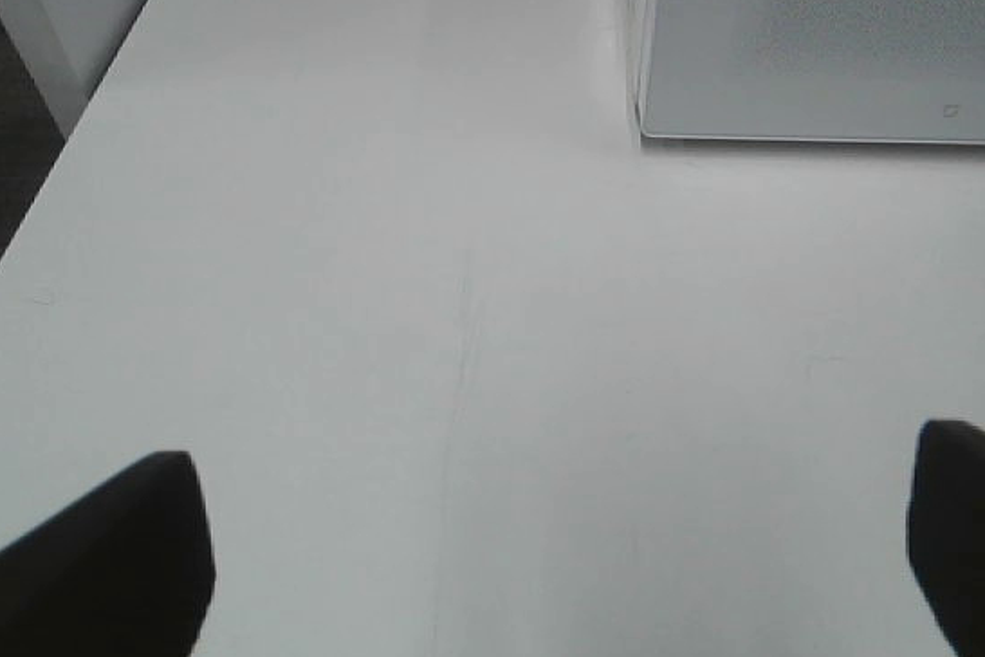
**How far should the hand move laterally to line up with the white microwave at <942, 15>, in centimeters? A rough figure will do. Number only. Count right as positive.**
20

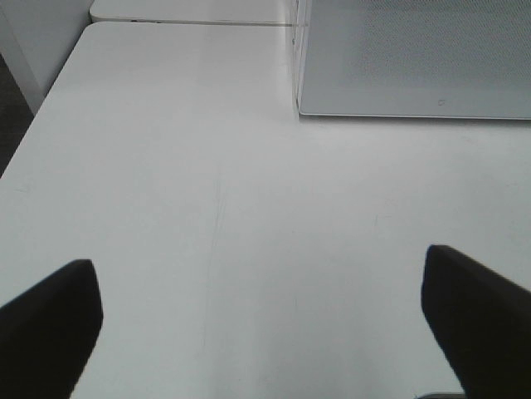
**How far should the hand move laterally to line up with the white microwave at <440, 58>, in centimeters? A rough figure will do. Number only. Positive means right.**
21

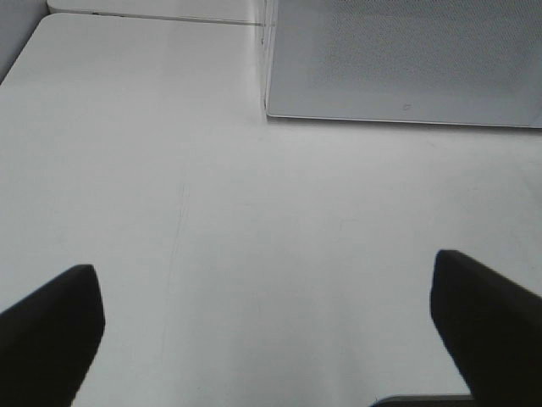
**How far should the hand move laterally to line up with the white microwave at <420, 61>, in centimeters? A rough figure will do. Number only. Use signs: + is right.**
18

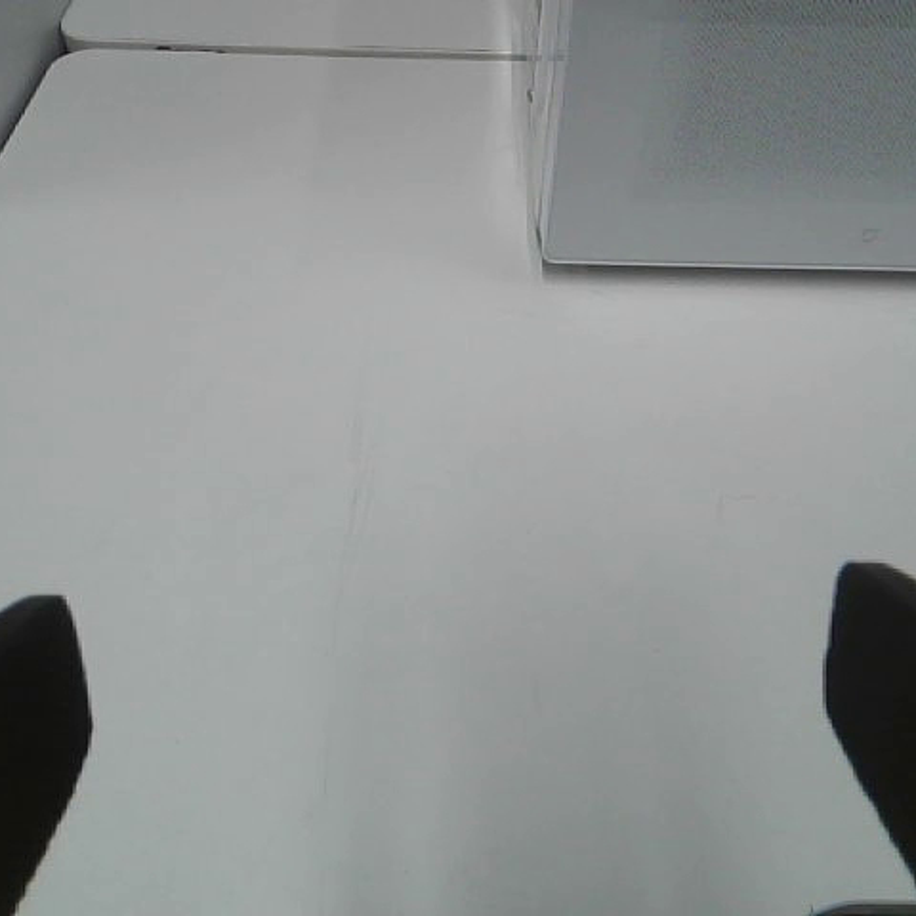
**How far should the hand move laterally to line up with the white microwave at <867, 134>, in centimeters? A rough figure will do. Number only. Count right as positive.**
21

